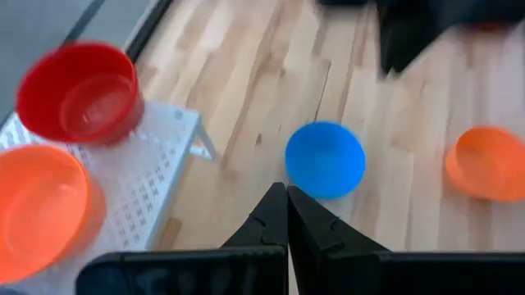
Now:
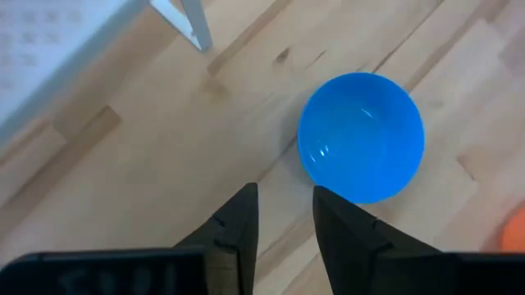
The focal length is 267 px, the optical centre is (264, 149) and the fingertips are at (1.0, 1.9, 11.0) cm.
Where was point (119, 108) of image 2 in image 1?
[178, 215]
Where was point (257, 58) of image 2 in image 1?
[245, 147]
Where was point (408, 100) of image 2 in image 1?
[341, 129]
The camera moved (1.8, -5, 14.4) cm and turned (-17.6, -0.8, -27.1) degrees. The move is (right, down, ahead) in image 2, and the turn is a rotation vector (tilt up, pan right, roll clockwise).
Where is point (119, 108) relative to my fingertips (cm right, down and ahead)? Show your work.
Match in image 1: (178, 215)
Lens distortion: small
Without the rotation = (178, 215) rotated by (17.6, 0.8, 27.1) degrees = (181, 90)
Shift in x = 181 − 119 = 62 px
Pixels from centre = 181 − 264 = -83 px
Depth = (focal length × move right − pixels from centre × move ahead) / shift = (267 × 1.8 − (-83) × 14.4) / 62 = (480.6 − (-1195.2)) / 62 = 1675.8 / 62 = 27.0 cm
Right of the camera ≈ -14.8 cm
Down from the camera ≈ -4.2 cm
From the fingertips = (right, down, depth) − fingertips = (-14.8, -4.2, 27.0) − (1.0, 1.9, 11.0) = (-15.8, -6.1, 16.0) cm
Between the fingers? no
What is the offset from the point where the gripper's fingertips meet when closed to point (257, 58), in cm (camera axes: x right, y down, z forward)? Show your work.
Match in image 1: (245, 147)
Lens distortion: small
Without the rotation = (245, 147) rotated by (17.6, 0.8, 27.1) degrees = (271, 57)
Shift in x = 271 − 257 = 14 px
Pixels from centre = 271 − 264 = 7 px
Depth = (focal length × move right − pixels from centre × move ahead) / shift = (267 × 1.8 − 7 × 14.4) / 14 = (480.6 − 100.8) / 14 = 379.8 / 14 = 27.1 cm
Right of the camera = (x − centre x) × depth / focal length = (257 − 264) × 27.1 / 267 = -0.7 cm
Down from the camera = (y − centre y) × depth / focal length = (58 − 149) × 27.1 / 267 = -9.2 cm
From the fingertips = (right, down, depth) − fingertips = (-0.7, -9.2, 27.1) − (1.0, 1.9, 11.0) = (-1.7, -11.1, 16.1) cm
Between the fingers? no
